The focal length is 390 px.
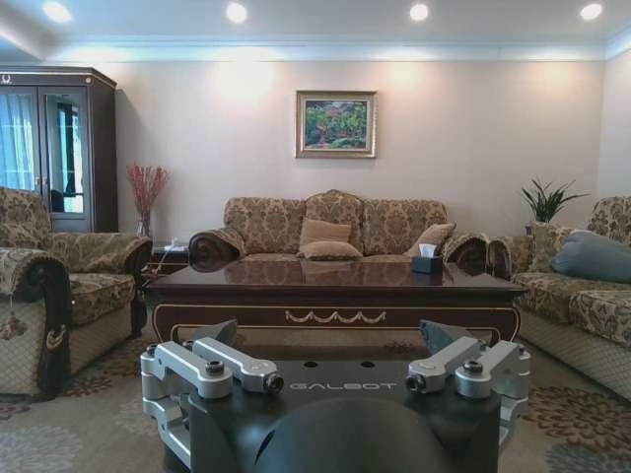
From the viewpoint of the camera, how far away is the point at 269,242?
3555 millimetres

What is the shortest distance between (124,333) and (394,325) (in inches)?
64.86

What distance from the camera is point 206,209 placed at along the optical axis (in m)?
3.92

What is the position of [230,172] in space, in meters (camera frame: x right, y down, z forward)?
(-0.808, -0.672, 3.890)

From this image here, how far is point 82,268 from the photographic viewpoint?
2364 millimetres

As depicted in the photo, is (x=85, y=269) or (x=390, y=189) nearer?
(x=85, y=269)

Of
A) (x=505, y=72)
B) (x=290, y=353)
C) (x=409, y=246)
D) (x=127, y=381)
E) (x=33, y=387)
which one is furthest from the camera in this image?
(x=505, y=72)

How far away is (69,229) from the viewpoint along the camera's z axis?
3.54 metres

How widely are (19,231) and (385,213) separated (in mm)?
2728

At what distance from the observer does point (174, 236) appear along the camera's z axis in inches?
155.02

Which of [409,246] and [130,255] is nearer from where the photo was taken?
[130,255]

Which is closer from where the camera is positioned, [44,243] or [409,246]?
[44,243]

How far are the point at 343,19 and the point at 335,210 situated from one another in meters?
1.75

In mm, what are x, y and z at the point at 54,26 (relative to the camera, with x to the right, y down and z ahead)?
(-2438, -2040, 3651)

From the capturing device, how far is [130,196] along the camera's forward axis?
3929mm

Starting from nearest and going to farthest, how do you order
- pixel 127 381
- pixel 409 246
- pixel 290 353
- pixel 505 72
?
pixel 127 381 → pixel 290 353 → pixel 409 246 → pixel 505 72

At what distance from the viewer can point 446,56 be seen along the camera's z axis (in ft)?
12.36

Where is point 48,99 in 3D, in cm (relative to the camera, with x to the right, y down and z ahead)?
(-237.0, -127.7, 346.6)

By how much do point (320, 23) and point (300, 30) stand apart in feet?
0.76

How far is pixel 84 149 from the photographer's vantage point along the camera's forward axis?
347.7cm

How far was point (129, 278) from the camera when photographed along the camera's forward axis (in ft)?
7.49

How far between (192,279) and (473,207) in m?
3.01

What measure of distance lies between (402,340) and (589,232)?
4.151ft
